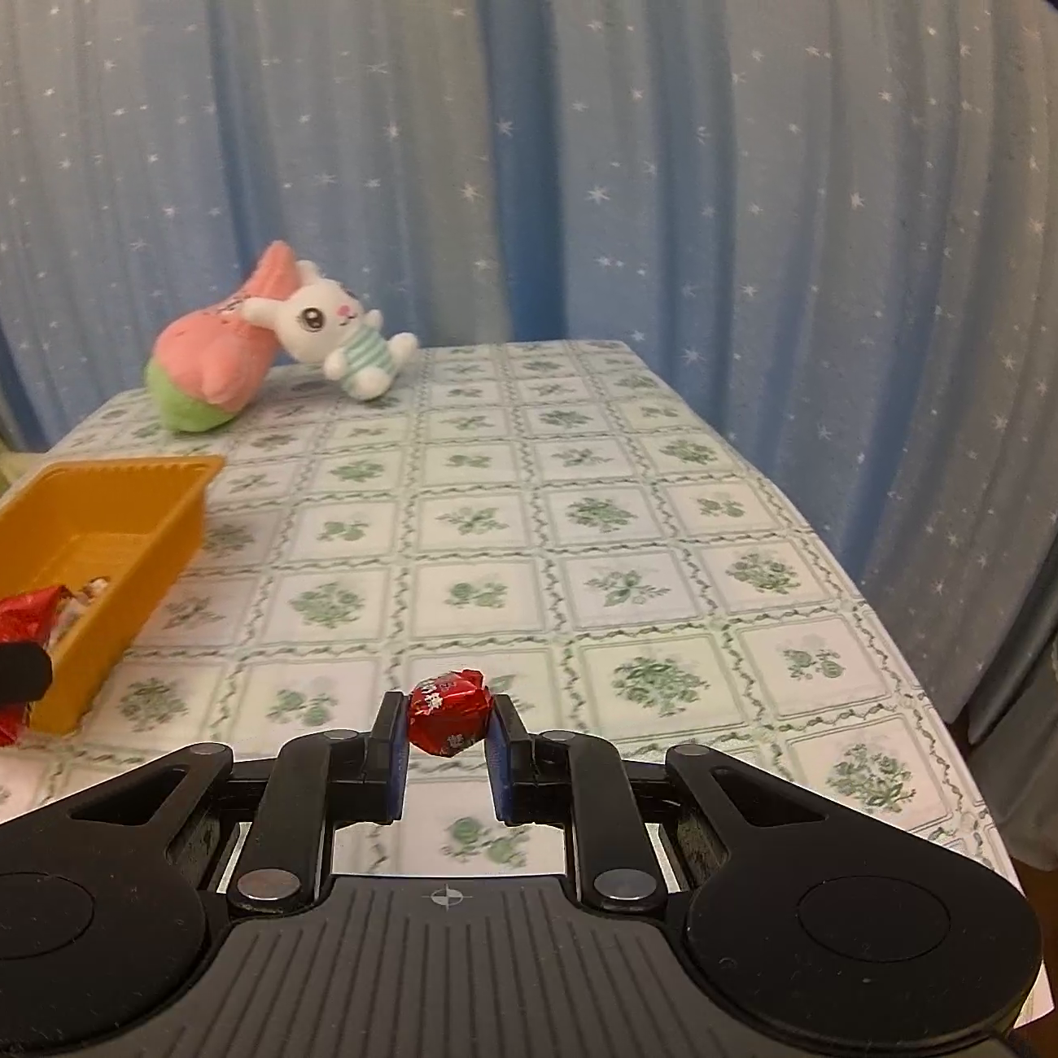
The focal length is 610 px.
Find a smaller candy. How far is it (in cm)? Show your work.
Location: (449, 706)
Edges: (450, 672), (450, 756)
Span in pixels = 756 - 672 = 84 px
True span ≈ 1.9 cm
Depth = focal length · true span / span in pixels = 610 · 1.9 / 84 = 13.8 cm
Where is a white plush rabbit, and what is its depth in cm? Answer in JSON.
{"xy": [323, 325], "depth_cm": 62.9}
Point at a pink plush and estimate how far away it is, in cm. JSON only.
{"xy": [210, 354], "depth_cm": 59.5}
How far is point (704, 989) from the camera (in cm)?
4.1
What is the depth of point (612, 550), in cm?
42.9
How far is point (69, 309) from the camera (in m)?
1.056
